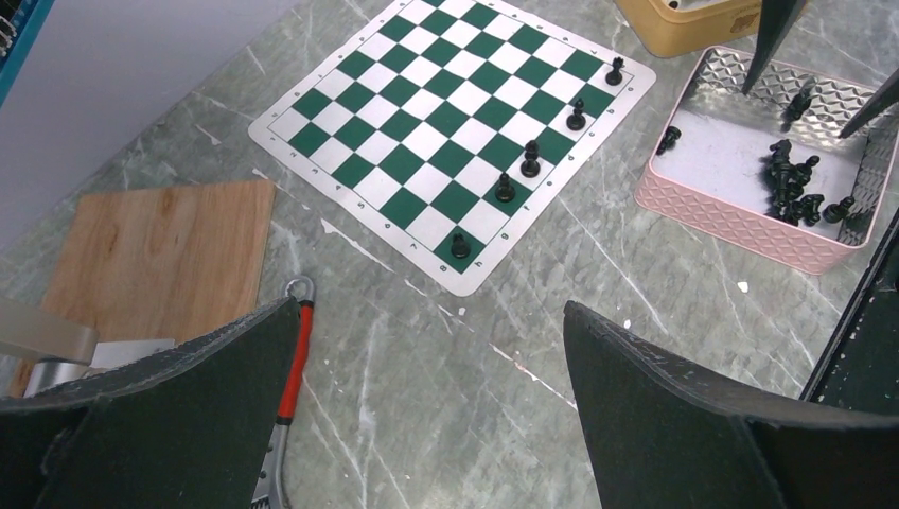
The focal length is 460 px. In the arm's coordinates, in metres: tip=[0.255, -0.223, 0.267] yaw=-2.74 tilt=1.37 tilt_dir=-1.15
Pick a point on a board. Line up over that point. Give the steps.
Board: pixel (413, 117)
Where the gripper would land: (476, 422)
Offset right in the picture ≈ -0.063 m
Offset up in the picture ≈ 0.320 m
Picture right, in the arm's axes = (cos(yaw), sin(yaw)) = (cos(-2.74), sin(-2.74)) = (-0.920, -0.391)
Picture up, in the arm's axes = (-sin(yaw), cos(yaw)) = (0.391, -0.920)
Move = offset right × picture right + offset up × picture up = -0.063 × (-0.920, -0.391) + 0.320 × (0.391, -0.920) = (0.183, -0.270) m
New position = tip + move = (0.255, -0.223) + (0.183, -0.270) = (0.438, -0.493) m
Length of the move = √(0.183² + (-0.270)²) = 0.326 m
Lined up before moving (within 0.02 m)? 0.326 ≥ 0.02, so no
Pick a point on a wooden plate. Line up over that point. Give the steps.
Wooden plate: pixel (159, 255)
Where the gripper would land: (476, 422)
Offset right in the picture ≈ -0.317 m
Offset up in the picture ≈ 0.159 m
Picture right, in the arm's axes = (cos(yaw), sin(yaw)) = (cos(-2.74), sin(-2.74)) = (-0.920, -0.391)
Picture up, in the arm's axes = (-sin(yaw), cos(yaw)) = (0.391, -0.920)
Move = offset right × picture right + offset up × picture up = -0.317 × (-0.920, -0.391) + 0.159 × (0.391, -0.920) = (0.354, -0.022) m
New position = tip + move = (0.255, -0.223) + (0.354, -0.022) = (0.609, -0.245) m
Length of the move = √(0.354² + (-0.022)²) = 0.355 m
Lined up before moving (within 0.02 m)? 0.355 ≥ 0.02, so no
